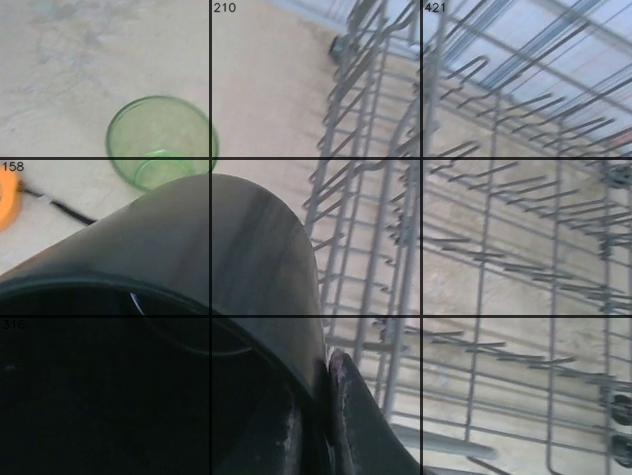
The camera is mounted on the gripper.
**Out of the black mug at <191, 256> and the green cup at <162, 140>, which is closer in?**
black mug

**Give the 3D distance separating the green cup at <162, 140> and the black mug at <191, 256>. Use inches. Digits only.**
14.1

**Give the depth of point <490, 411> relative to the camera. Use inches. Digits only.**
18.2

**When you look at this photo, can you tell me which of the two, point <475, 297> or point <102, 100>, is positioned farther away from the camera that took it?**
point <475, 297>

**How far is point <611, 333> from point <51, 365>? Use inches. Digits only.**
25.8

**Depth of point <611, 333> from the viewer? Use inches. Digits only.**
21.5

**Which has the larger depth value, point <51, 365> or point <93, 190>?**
point <93, 190>

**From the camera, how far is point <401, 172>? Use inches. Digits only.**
19.2

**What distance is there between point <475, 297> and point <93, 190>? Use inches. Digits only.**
17.2

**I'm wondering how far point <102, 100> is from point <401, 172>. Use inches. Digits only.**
13.2

